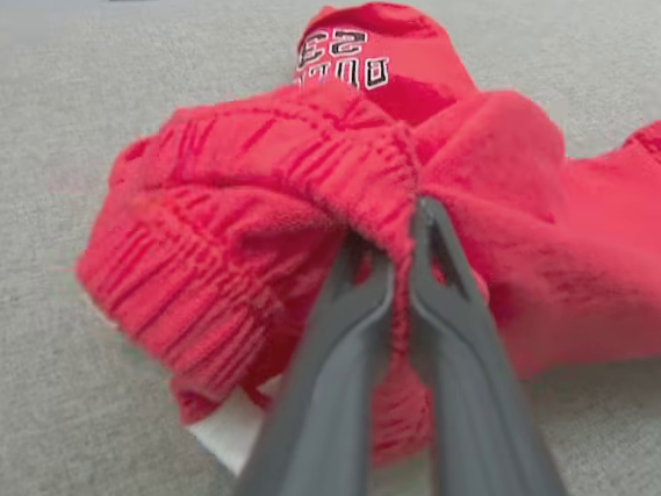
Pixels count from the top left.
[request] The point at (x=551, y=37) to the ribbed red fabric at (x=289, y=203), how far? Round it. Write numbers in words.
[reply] thirty-seven centimetres
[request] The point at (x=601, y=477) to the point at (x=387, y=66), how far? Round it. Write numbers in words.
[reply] eighteen centimetres
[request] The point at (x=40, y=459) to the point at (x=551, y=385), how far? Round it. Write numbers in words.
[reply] sixteen centimetres
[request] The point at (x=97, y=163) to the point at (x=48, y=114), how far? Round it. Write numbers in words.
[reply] five centimetres
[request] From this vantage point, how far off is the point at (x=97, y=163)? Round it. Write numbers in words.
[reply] twenty-four centimetres
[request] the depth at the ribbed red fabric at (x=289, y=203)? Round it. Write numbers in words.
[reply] ten centimetres
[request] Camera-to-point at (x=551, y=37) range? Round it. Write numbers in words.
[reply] thirty-nine centimetres
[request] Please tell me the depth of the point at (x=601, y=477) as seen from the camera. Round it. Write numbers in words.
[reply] eighteen centimetres
